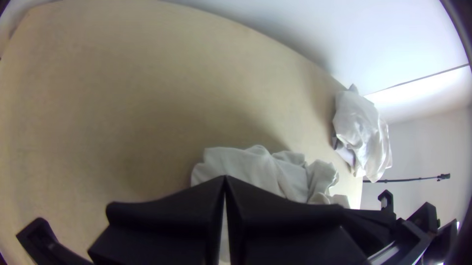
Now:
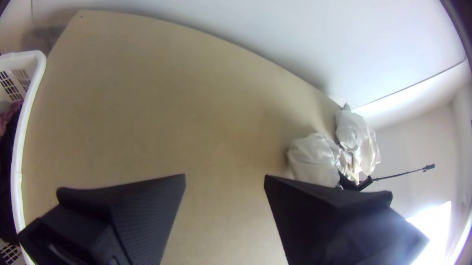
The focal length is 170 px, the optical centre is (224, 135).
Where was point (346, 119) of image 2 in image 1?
[349, 102]
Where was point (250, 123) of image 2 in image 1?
[159, 100]
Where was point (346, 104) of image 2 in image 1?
[353, 85]
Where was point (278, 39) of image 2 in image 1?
out of view
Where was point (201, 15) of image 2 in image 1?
out of view
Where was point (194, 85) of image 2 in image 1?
[91, 59]
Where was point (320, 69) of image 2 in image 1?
[316, 37]
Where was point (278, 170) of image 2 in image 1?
hidden
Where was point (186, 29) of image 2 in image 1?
out of view
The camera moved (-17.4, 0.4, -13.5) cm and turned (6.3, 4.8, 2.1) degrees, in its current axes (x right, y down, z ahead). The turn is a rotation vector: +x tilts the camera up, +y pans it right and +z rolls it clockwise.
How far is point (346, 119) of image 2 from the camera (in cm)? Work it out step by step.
Same point in image 1: (349, 102)
Lens distortion: too large to triangulate
Estimated depth ≈ 55.8 cm
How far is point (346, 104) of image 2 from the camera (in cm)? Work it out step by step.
Same point in image 1: (353, 85)
Lens distortion: too large to triangulate
Estimated depth ≈ 69.5 cm
